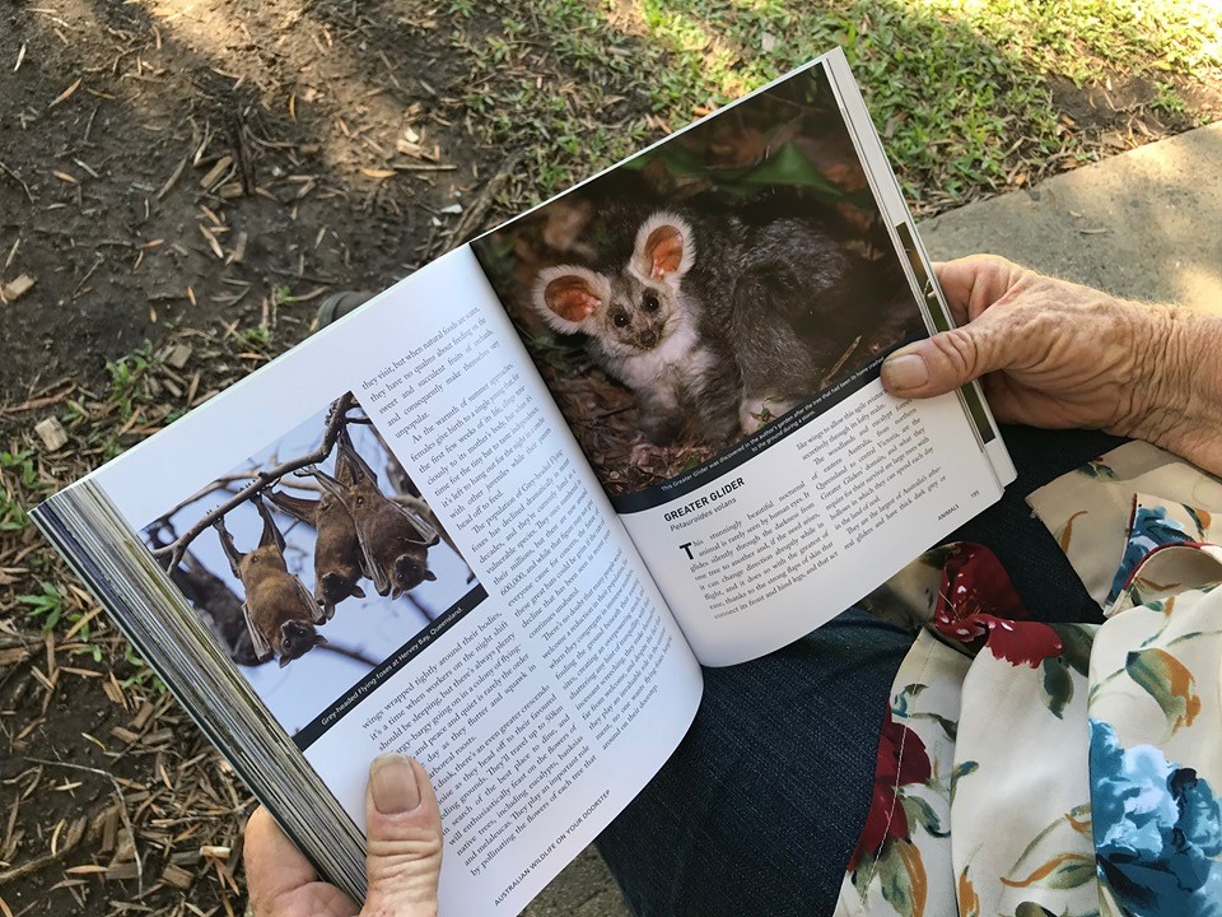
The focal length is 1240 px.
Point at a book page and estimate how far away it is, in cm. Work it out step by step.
Pixel: (752, 363)
Edge pixels: (681, 134), (824, 618)
Apparent size = √((824 - 681)² + (618 - 134)²) = 505 px
True size ≈ 22.0 cm
Distance = focal length × true size / apparent size = 1240 × 22.0 / 505 = 54.0 cm
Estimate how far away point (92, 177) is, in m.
0.75
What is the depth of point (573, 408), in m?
0.53
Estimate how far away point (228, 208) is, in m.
0.76
